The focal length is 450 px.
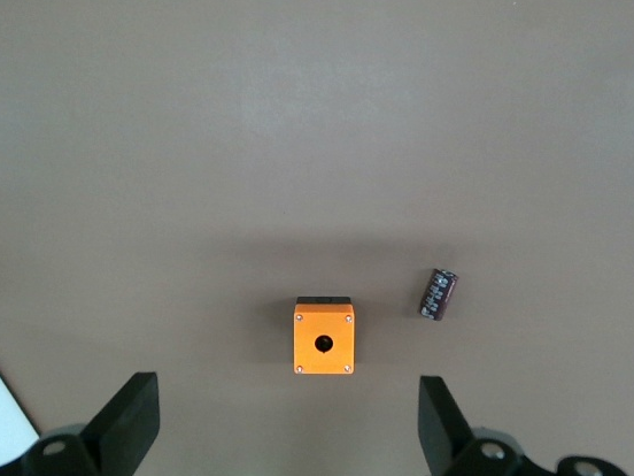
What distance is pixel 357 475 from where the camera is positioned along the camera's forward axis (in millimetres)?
638

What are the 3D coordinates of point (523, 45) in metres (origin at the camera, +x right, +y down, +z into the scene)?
(0.251, -0.234, 0.527)

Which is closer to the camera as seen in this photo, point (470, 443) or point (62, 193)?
point (470, 443)

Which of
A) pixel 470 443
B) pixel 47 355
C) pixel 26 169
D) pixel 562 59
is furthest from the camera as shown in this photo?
pixel 47 355

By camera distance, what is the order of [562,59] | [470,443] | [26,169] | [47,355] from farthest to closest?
[47,355] → [26,169] → [562,59] → [470,443]

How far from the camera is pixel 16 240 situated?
0.580 meters

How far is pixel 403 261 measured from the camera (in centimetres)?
57.9

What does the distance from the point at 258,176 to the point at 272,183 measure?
1.9cm

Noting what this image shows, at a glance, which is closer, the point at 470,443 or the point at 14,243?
the point at 470,443

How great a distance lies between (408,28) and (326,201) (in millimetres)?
232

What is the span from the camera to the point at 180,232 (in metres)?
0.575

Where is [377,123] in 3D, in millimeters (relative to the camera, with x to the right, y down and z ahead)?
(75, -142, 547)

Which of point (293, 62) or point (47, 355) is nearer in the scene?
point (293, 62)

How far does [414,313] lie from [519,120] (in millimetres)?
280

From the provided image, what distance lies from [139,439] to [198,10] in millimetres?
519

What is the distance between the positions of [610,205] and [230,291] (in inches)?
19.87

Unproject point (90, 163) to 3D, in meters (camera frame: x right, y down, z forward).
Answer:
(-0.287, -0.094, 0.560)

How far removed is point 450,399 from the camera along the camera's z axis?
0.128 meters

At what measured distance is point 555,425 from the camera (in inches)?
24.39

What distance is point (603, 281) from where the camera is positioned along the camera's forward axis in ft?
1.903

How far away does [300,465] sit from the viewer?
636 millimetres

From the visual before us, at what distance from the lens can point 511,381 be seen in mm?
608

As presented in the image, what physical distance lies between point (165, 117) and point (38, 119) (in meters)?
0.161
